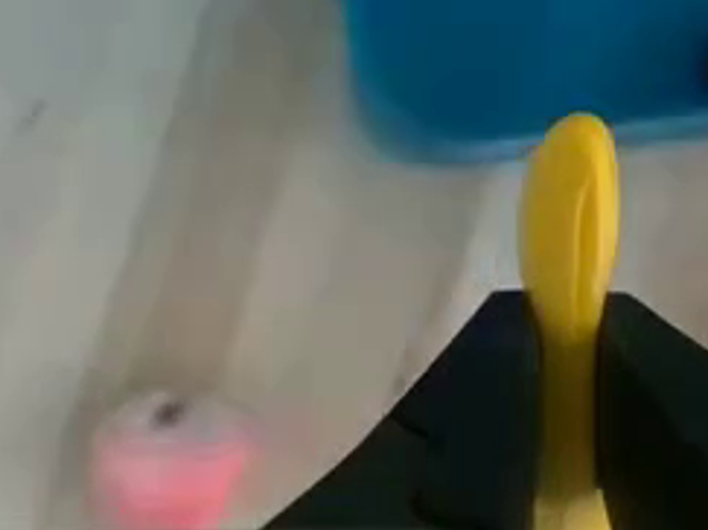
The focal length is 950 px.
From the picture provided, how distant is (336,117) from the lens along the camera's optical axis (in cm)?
21.4

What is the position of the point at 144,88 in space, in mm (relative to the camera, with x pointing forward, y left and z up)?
(210, 44, 38)

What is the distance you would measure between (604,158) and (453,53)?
0.121 m

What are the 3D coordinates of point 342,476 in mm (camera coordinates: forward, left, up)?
(68, 0, -14)

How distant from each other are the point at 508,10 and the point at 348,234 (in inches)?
2.58

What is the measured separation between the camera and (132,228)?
208 mm

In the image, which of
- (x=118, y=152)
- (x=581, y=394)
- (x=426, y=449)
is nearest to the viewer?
(x=426, y=449)

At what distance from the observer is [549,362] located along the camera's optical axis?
100 mm

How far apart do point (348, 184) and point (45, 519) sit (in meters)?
0.090

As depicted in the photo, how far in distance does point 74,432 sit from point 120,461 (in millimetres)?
25

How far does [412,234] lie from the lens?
21.3cm

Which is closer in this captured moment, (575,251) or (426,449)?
(426,449)

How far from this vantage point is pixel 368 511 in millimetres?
63

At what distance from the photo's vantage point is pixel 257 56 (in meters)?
0.213

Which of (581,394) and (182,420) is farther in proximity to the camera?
(182,420)

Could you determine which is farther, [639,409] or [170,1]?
[170,1]

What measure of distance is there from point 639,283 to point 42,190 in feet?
0.434

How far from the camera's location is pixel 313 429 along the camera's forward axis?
0.208 metres

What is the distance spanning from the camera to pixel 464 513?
0.062m

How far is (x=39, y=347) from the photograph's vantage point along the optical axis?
204mm

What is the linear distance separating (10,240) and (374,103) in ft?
0.260

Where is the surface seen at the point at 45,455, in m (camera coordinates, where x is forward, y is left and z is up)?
(0.203, 0.060, -0.037)

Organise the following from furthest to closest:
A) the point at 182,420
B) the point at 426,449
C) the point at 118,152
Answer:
the point at 118,152, the point at 182,420, the point at 426,449
